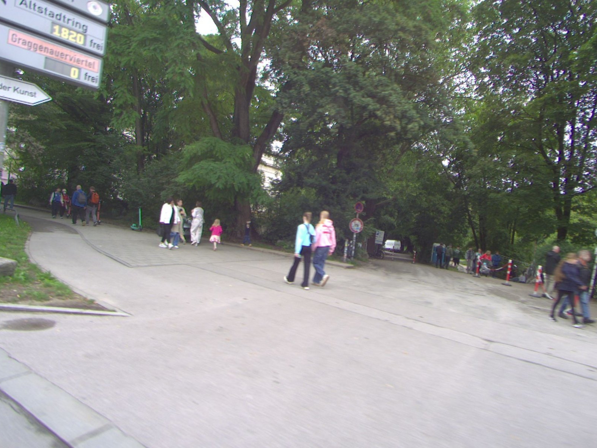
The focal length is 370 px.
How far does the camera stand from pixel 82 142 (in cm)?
2545

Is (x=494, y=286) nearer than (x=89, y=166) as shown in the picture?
Yes

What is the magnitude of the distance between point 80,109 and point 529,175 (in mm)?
29326

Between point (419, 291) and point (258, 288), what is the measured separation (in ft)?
15.1

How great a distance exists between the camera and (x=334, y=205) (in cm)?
1455

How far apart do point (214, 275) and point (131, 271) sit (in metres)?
1.77

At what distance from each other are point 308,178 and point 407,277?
5891mm

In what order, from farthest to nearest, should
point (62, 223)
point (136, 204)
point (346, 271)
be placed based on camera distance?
point (136, 204), point (62, 223), point (346, 271)

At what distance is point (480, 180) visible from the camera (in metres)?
21.6

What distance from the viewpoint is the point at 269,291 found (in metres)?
7.62

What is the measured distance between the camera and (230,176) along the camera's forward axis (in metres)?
14.1

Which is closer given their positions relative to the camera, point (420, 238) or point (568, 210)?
point (568, 210)

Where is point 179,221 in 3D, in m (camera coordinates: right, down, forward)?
(-4.03, -0.07, 12.85)

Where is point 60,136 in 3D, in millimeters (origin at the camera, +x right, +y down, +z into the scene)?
(-14676, -5186, 23850)

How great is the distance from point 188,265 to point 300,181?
5.45 m

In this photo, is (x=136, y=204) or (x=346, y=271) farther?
(x=136, y=204)

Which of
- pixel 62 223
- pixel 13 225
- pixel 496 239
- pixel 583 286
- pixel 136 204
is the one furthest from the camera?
pixel 496 239

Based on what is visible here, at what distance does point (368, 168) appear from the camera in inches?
632

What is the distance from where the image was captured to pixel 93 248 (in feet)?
35.4

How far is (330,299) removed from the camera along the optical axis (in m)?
7.46

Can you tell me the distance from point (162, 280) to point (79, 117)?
80.8 ft

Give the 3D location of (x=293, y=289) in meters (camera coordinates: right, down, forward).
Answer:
(-0.11, 1.38, 7.95)

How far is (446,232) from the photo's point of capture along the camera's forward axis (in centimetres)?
4366
